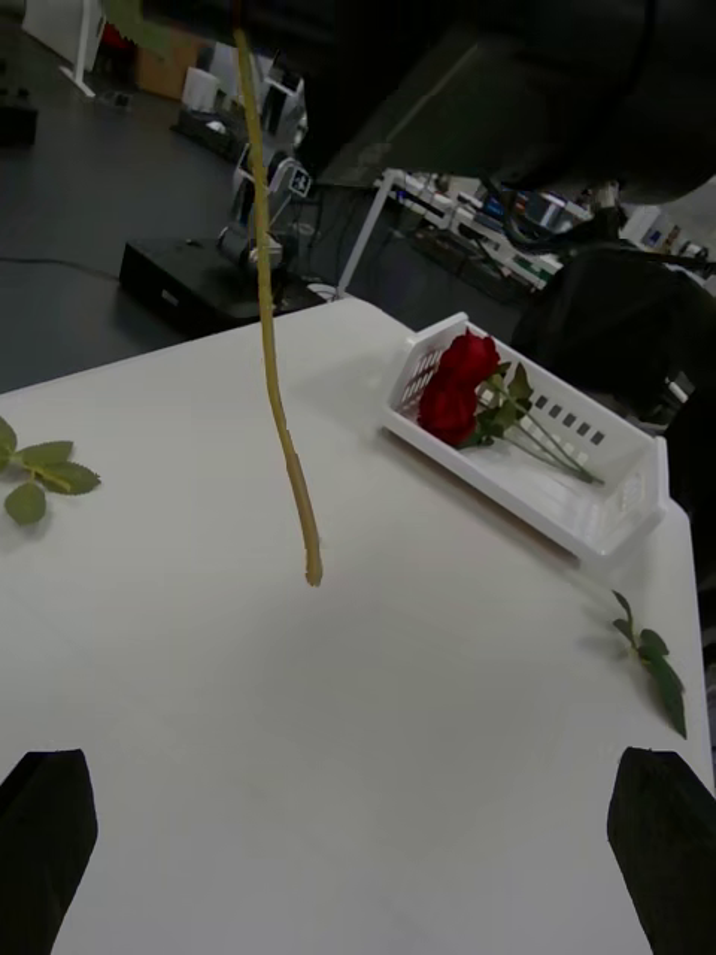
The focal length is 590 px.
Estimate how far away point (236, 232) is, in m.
2.306
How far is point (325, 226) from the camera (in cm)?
371.3
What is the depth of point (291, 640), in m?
0.454
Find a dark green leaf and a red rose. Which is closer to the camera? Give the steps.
Dark green leaf: at (23, 505), depth ≈ 42.7 cm
Red rose: at (451, 412), depth ≈ 76.8 cm
Depths: 42.7 < 76.8
Closer: dark green leaf
